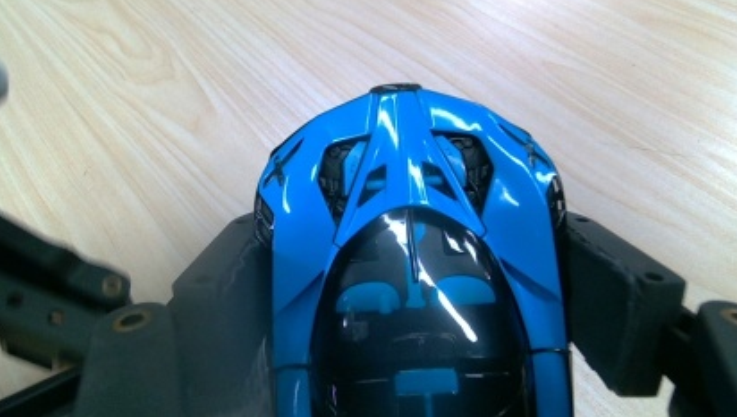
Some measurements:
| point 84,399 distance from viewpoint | 0.04 meters |
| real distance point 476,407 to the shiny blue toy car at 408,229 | 0.03 meters |
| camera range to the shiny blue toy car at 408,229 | 0.07 meters |
